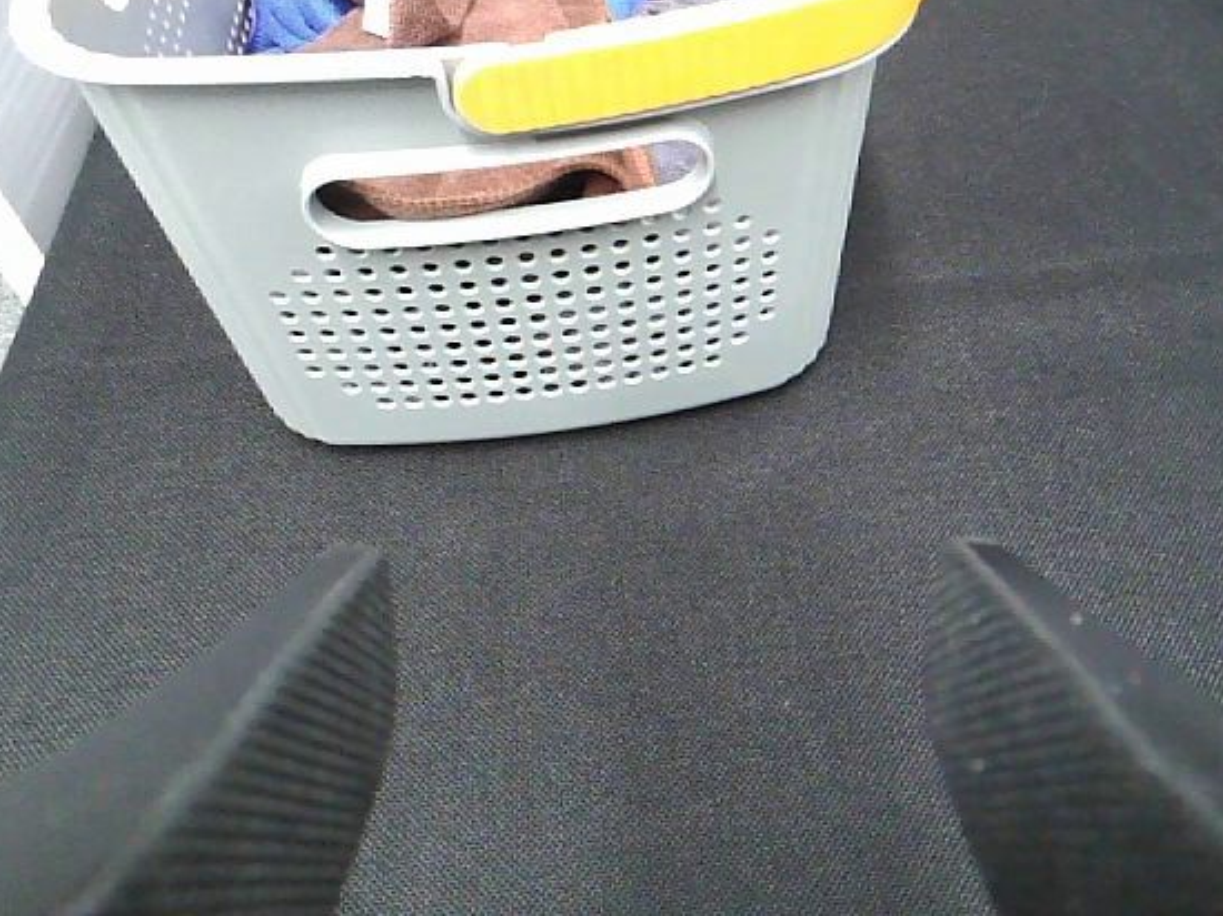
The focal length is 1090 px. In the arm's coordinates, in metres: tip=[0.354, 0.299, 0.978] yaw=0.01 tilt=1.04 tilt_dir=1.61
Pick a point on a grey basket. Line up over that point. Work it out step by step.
Grey basket: pixel (548, 330)
Spot straight below the gripper: below the image
Gap right in the image ≈ -0.041 m
Gap up in the image ≈ 0.189 m
Image right, in the arm's axes = (cos(yaw), sin(yaw)) = (cos(0.01), sin(0.01)) = (1.000, 0.010)
Image up, in the arm's axes = (-sin(yaw), cos(yaw)) = (-0.010, 1.000)
Move = gap right × image right + gap up × image up = -0.041 × (1.000, 0.010) + 0.189 × (-0.010, 1.000) = (-0.043, 0.189) m
Target = tip + move = (0.354, 0.299) + (-0.043, 0.189) = (0.311, 0.488) m
Length of the move = √((-0.043)² + 0.189²) = 0.194 m
Lined up already (within 0.02 m)? 0.194 ≥ 0.02, so no
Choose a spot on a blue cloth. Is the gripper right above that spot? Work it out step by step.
Blue cloth: pixel (285, 12)
Spot straight below the gripper: below the image
Gap right in the image ≈ -0.168 m
Gap up in the image ≈ 0.372 m
Image right, in the arm's axes = (cos(yaw), sin(yaw)) = (cos(0.01), sin(0.01)) = (1.000, 0.010)
Image up, in the arm's axes = (-sin(yaw), cos(yaw)) = (-0.010, 1.000)
Move = gap right × image right + gap up × image up = -0.168 × (1.000, 0.010) + 0.372 × (-0.010, 1.000) = (-0.172, 0.370) m
Target = tip + move = (0.354, 0.299) + (-0.172, 0.370) = (0.182, 0.669) m
Length of the move = √((-0.172)² + 0.370²) = 0.408 m
Lined up (within 0.02 m)? 0.408 ≥ 0.02, so no
